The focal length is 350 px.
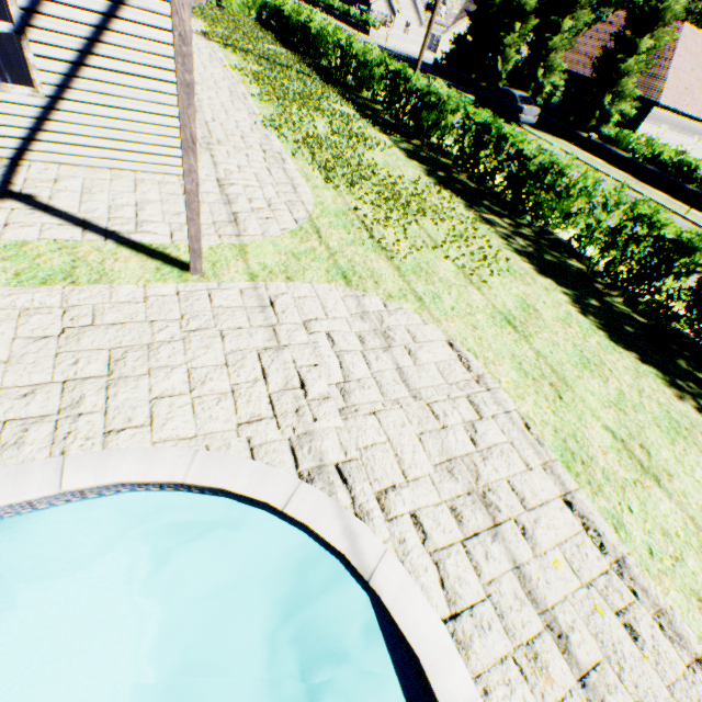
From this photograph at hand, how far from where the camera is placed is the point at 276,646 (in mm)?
4777

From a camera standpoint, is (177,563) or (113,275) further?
(177,563)

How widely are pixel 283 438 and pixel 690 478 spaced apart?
17.9ft

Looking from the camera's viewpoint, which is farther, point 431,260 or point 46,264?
point 431,260

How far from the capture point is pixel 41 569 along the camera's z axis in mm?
3787

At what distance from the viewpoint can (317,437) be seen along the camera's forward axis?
372 cm

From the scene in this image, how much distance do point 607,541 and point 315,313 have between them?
14.3 feet

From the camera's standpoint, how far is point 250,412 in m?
3.72

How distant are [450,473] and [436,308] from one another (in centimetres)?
301

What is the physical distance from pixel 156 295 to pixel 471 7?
77470 millimetres

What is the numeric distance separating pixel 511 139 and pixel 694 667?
11430mm

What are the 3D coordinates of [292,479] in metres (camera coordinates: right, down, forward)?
(-0.55, 1.21, 3.30)

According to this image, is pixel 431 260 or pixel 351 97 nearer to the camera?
pixel 431 260

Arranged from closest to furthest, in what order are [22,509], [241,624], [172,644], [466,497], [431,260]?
[22,509], [466,497], [172,644], [241,624], [431,260]

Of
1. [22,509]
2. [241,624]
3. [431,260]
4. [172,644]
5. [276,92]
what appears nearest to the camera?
[22,509]

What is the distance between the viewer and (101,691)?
13.3 ft

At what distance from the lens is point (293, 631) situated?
4.95 metres

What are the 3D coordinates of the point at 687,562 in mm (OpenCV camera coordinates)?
(3672, 2306, 3834)

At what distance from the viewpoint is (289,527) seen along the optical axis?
11.3 feet

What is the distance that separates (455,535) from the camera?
3373 mm

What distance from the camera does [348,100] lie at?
15758mm

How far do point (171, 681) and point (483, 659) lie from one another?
3.89 m

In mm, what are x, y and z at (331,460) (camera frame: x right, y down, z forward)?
(-196, 1114, 3584)
